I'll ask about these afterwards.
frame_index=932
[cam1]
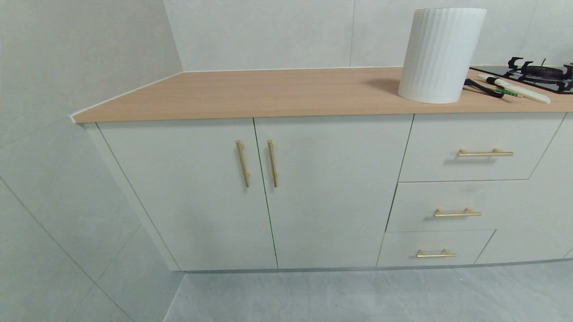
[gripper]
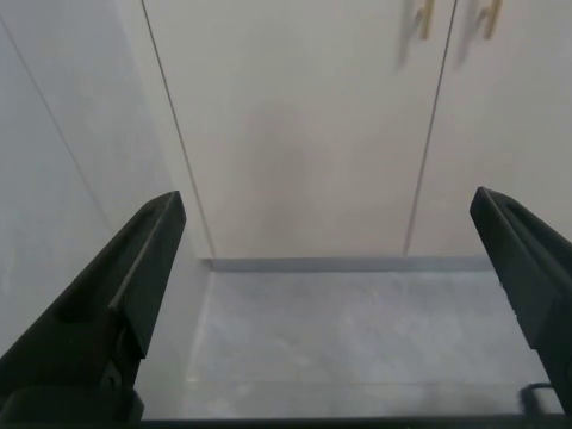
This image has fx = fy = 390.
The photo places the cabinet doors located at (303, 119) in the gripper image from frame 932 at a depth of 23.1 inches.
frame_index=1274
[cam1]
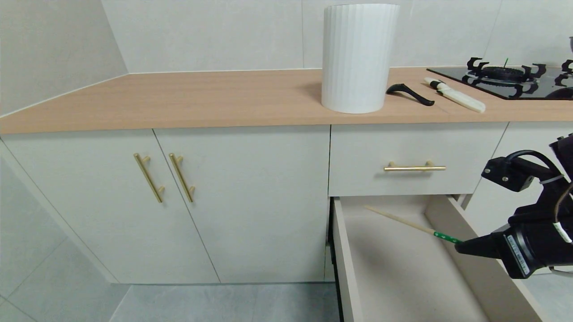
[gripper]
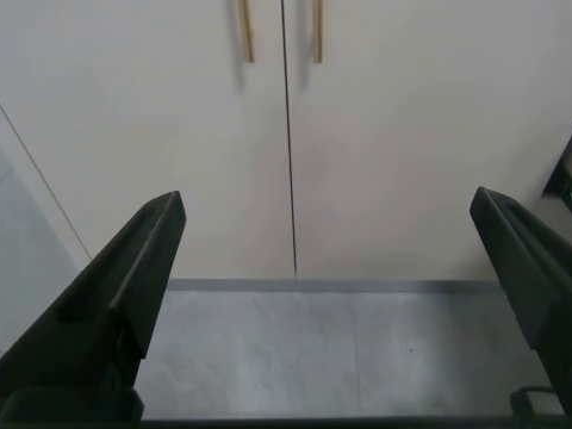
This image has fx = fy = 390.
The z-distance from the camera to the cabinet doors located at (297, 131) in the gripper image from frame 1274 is 21.1 inches.
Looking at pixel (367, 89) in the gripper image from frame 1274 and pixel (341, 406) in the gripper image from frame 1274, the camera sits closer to pixel (367, 89) in the gripper image from frame 1274.
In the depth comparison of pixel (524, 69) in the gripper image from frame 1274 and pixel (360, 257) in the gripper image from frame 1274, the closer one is pixel (524, 69) in the gripper image from frame 1274.
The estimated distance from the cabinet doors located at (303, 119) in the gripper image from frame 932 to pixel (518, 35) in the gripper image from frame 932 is 12.3 inches.
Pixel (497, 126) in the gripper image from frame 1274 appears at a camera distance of 20.4 inches.
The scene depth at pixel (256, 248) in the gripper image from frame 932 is 30.2 inches.
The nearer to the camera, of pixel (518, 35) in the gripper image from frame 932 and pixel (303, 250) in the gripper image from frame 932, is pixel (518, 35) in the gripper image from frame 932.
